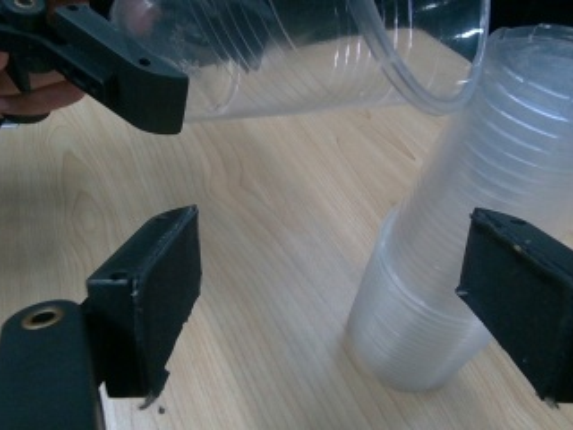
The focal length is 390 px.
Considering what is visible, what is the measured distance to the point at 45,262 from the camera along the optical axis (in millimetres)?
269

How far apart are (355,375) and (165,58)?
19.7cm

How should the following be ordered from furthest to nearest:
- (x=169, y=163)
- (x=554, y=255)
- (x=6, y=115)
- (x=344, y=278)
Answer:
(x=169, y=163) → (x=344, y=278) → (x=6, y=115) → (x=554, y=255)

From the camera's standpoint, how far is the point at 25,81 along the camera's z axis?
14.9 cm

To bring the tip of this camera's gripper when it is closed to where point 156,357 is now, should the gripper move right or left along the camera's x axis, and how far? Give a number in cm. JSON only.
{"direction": "left", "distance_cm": 3.5}

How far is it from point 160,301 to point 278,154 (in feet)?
0.955

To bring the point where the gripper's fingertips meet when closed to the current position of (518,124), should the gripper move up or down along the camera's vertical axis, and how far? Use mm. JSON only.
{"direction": "up", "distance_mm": 31}

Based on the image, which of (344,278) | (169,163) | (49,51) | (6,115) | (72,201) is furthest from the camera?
(169,163)

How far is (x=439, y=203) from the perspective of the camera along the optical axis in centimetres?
13.9

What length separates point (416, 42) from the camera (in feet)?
0.365

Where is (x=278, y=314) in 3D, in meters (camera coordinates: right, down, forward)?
(-0.005, 0.064, 0.252)

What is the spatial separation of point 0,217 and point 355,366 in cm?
27.6

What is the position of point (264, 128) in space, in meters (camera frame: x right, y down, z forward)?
(-0.022, -0.085, 0.382)

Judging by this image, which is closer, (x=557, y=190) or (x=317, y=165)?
(x=557, y=190)

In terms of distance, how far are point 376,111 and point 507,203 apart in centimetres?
30.9

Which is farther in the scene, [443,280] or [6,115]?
[6,115]

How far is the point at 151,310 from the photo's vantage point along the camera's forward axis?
0.231 ft

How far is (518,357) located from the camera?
79mm

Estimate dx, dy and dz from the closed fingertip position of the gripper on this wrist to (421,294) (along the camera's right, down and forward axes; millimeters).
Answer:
(45, 27, 47)

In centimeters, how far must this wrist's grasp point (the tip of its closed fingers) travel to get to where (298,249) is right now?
17.7

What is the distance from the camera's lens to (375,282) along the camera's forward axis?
0.608 ft

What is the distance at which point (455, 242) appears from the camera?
140mm

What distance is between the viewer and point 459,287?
103 millimetres

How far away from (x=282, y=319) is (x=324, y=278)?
44 millimetres

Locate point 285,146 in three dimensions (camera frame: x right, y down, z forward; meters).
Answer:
(-0.001, -0.065, 0.366)

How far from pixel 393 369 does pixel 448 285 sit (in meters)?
0.080

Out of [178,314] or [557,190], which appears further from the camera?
[557,190]
